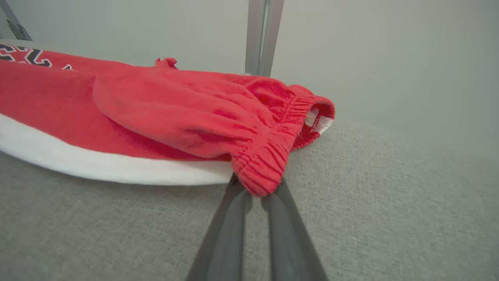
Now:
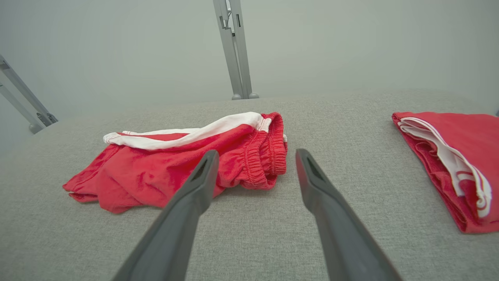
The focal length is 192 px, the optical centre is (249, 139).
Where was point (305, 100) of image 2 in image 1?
[353, 141]
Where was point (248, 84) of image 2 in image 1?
[269, 63]
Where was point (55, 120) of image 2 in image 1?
[26, 36]
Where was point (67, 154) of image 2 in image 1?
out of view
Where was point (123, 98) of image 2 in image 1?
[103, 32]
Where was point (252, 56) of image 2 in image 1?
[286, 27]
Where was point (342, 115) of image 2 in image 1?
[424, 211]
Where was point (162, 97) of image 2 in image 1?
[152, 46]
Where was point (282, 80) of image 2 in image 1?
[315, 76]
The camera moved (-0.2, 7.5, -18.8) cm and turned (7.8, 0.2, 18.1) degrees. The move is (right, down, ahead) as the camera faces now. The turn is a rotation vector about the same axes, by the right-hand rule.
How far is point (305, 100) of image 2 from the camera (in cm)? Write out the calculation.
Same point in image 1: (353, 141)
Lens distortion: small
Without the rotation = (353, 141) rotated by (-7.8, -0.2, -18.1) degrees = (352, 134)
Disparity in x = 352 - 305 = 47 px
Pixels from centre = 352 - 249 = 103 px
Depth = (focal length * move right - pixels from centre * move ahead) / disparity = (192 * (-0.2) - 103 * (-18.8)) / 47 = (-38.4 - (-1936.4)) / 47 = 1898 / 47 = 40.4 cm
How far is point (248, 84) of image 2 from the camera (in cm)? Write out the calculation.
Same point in image 1: (269, 63)
Lens distortion: small
Without the rotation = (269, 63) rotated by (-7.8, -0.2, -18.1) degrees = (248, 89)
Disparity in y = 89 - 84 = 5 px, too small to triangulate
Depth by eye ≈ 72.2 cm
